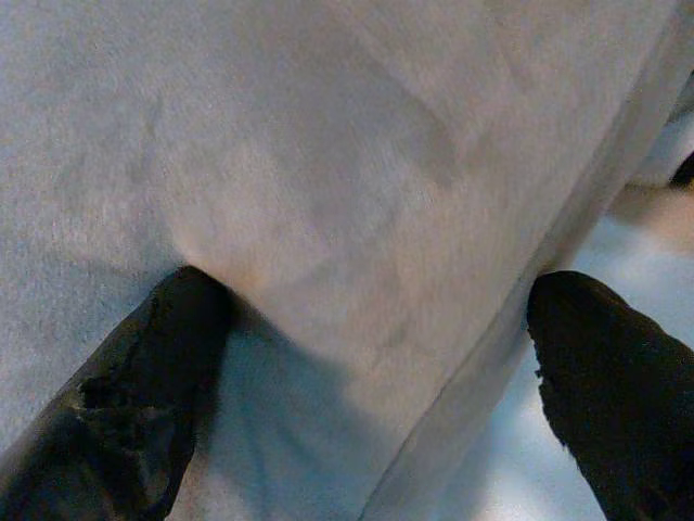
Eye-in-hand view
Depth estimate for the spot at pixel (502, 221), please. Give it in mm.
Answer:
84 mm
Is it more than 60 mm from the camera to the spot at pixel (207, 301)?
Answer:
yes
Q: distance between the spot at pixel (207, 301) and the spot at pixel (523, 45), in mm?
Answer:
75 mm
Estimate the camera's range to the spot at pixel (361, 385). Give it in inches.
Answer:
3.5 in
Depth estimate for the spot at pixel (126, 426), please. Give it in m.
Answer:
0.060 m
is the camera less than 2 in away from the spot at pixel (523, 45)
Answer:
no
